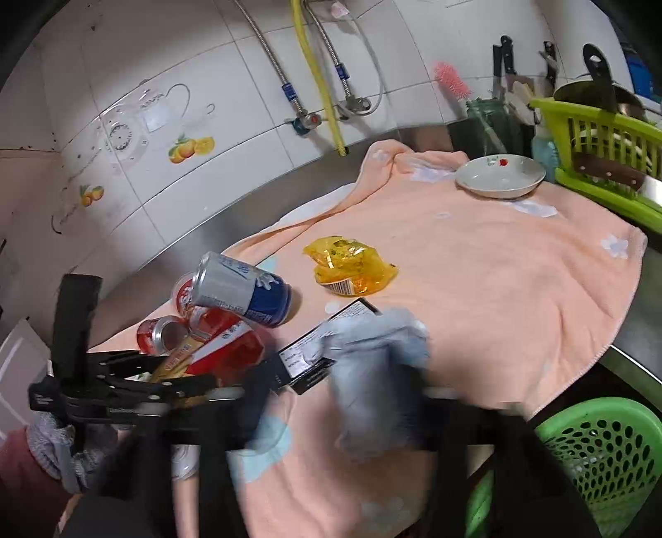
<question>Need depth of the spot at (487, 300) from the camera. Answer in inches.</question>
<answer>8.5 inches</answer>
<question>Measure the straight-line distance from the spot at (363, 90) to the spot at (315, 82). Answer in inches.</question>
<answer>5.1 inches</answer>
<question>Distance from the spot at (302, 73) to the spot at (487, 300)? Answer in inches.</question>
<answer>22.5 inches</answer>
